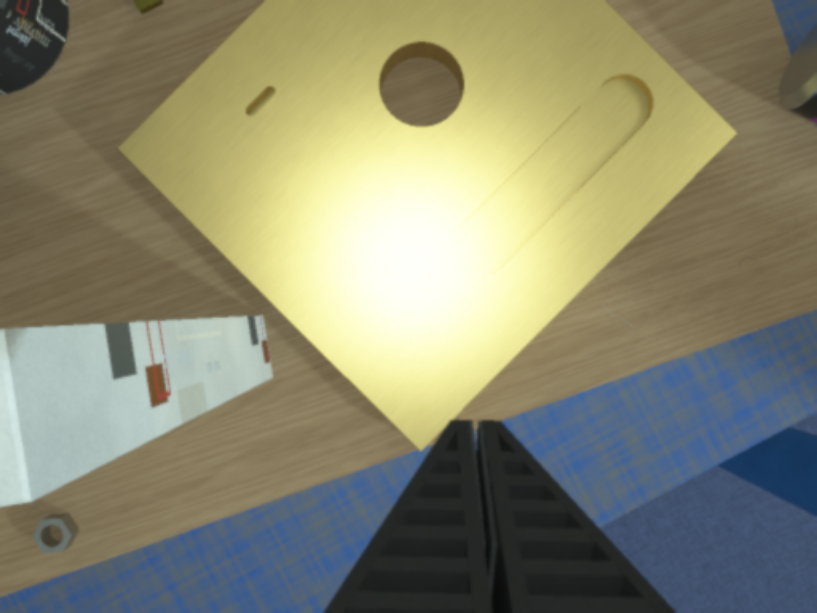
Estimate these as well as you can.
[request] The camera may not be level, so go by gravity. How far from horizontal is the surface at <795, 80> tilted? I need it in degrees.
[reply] 90°
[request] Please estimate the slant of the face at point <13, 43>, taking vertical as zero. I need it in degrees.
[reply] 0°
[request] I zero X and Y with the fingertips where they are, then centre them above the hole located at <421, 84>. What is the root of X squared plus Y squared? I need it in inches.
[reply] 5.0 in
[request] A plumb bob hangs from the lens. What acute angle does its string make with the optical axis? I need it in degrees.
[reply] 0°
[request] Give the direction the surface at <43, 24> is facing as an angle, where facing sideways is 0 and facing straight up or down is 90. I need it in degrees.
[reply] 0°
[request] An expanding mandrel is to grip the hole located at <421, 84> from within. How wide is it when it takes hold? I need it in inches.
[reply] 1.6 in
